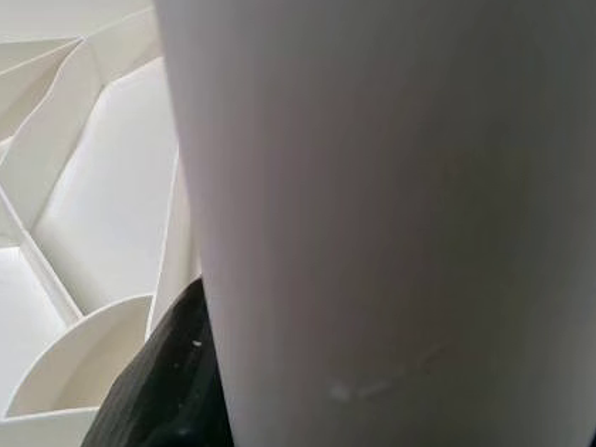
- How far does the camera sit from the point at column 115, row 399?
- 6.4 cm from the camera.
- I'd like to know the distance between the point at column 417, row 180 and the point at column 433, row 0.
- Looks like 1.4 cm.
- Report the depth value at the point at column 64, row 212.
- That's 23.1 cm.
- Tell me the distance from the viewpoint to the point at column 417, row 180.
- Around 4.7 cm.
- Quick one: depth of the point at column 214, row 417?
- About 5.9 cm.
- Please report the distance between the lens and the point at column 185, row 318.
- Its depth is about 7.0 cm.
- More than 10 cm between the camera and the point at column 433, row 0?
- Nope
- Find the distance between the point at column 372, row 166 and the camera.
- Looks like 4.8 cm.
